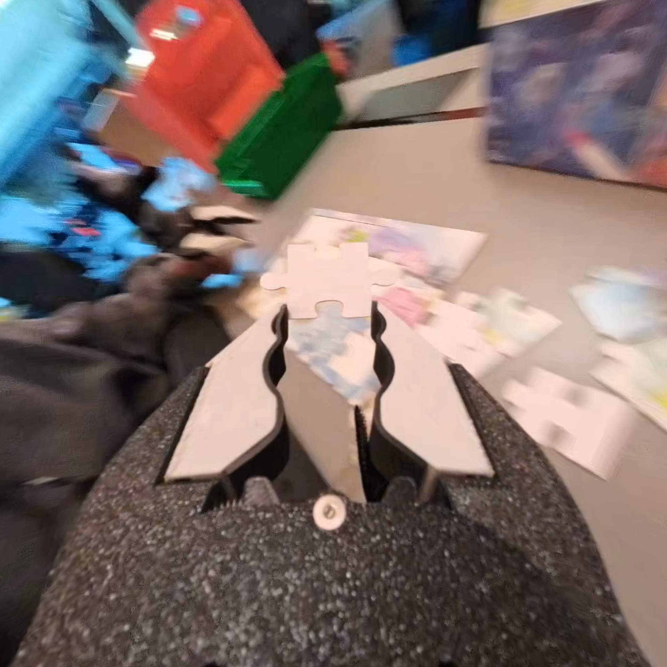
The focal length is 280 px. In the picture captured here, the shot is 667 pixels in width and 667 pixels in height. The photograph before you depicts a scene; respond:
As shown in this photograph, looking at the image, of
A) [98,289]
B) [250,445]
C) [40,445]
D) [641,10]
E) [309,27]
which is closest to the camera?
[250,445]

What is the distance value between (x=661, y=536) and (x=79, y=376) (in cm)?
61.2

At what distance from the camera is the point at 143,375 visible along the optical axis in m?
0.515

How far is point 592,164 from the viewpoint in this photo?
240 millimetres

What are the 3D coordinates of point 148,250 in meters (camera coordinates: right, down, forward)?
(-1.505, -0.673, 2.272)

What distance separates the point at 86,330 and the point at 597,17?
27.33 inches

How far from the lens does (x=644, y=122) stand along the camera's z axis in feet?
0.660

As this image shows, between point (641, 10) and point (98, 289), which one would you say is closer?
point (641, 10)

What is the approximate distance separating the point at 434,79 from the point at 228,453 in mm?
663

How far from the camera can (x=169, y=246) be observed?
16.46 inches

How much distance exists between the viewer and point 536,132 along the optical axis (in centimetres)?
26.4

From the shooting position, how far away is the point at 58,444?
35.5 centimetres

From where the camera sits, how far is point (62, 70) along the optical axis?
408.3 centimetres

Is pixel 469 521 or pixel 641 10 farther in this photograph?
pixel 641 10

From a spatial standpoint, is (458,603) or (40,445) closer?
(458,603)

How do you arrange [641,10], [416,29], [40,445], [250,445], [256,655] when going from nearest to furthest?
[256,655] < [250,445] < [641,10] < [40,445] < [416,29]

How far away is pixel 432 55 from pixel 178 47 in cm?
184.1

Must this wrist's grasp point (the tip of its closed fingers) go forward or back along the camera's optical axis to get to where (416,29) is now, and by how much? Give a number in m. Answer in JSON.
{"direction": "forward", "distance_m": 1.584}

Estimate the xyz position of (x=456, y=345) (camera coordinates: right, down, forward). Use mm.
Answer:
(105, 10, 240)

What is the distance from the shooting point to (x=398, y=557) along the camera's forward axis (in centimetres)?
4.6

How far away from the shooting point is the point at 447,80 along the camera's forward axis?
1.515 feet

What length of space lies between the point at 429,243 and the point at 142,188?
1535 millimetres

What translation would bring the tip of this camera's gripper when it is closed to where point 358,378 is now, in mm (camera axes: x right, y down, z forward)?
(26, 59, 126)

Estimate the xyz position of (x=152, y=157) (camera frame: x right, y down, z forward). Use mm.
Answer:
(-735, -715, 1137)

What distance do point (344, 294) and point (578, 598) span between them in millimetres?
128

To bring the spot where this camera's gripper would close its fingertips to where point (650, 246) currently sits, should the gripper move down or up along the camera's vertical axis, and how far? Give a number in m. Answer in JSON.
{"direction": "up", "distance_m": 0.047}

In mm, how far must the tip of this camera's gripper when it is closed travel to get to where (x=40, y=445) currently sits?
432
